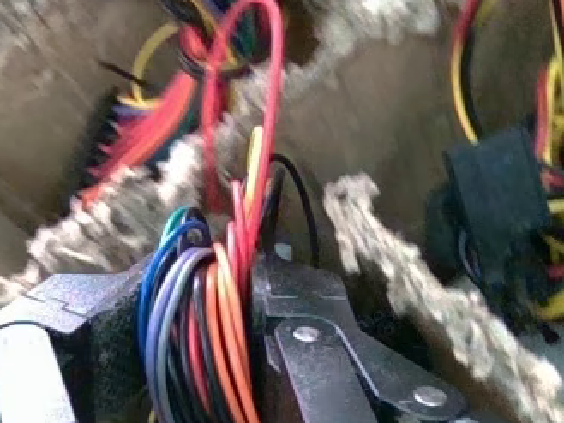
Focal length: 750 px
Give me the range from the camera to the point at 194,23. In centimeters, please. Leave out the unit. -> 18.9
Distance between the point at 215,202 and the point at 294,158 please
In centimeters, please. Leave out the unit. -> 2.1
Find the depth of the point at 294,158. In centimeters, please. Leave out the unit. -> 17.4
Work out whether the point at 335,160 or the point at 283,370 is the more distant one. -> point at 335,160
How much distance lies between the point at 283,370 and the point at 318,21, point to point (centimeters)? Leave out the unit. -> 10.2
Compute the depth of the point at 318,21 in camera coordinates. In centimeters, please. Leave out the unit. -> 18.2
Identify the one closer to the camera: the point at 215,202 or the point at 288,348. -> point at 288,348
